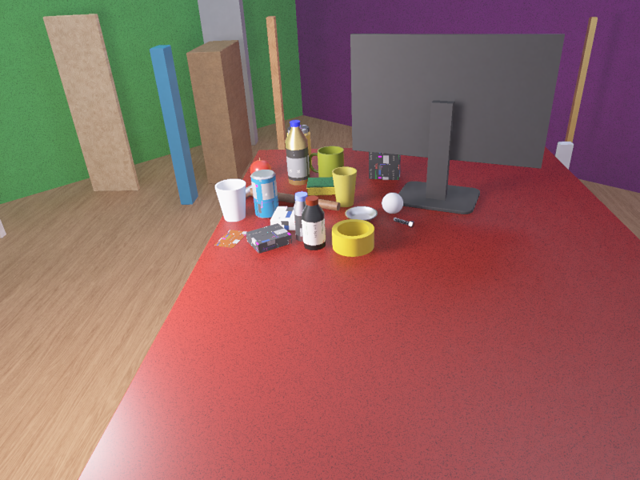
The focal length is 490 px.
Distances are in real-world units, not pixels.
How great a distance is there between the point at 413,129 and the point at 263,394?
85.9 centimetres

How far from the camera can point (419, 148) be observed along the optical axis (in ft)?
4.507

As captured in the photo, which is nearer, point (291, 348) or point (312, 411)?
point (312, 411)

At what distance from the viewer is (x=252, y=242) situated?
121.7cm

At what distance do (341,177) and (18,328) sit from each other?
1688 mm

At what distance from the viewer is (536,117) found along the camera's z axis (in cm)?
121.3

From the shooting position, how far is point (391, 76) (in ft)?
4.310

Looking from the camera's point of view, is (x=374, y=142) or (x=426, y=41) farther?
(x=374, y=142)

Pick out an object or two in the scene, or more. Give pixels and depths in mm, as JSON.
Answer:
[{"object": "cup", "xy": [345, 185], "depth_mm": 1361}, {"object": "ball", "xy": [392, 203], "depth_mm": 1315}, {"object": "mug", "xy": [328, 160], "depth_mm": 1518}]

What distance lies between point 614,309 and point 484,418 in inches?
15.86

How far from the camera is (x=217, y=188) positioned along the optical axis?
4.319ft

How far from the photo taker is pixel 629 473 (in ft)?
2.123

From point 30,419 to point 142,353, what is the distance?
43.1 cm

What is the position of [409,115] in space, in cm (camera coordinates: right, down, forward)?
(24.3, -33.9, 134.3)

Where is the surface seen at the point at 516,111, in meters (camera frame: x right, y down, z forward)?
(0.489, -0.319, 1.226)

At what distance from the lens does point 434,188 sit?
1383mm

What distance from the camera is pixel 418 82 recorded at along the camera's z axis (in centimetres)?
129.3

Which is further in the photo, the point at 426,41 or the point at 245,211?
the point at 245,211
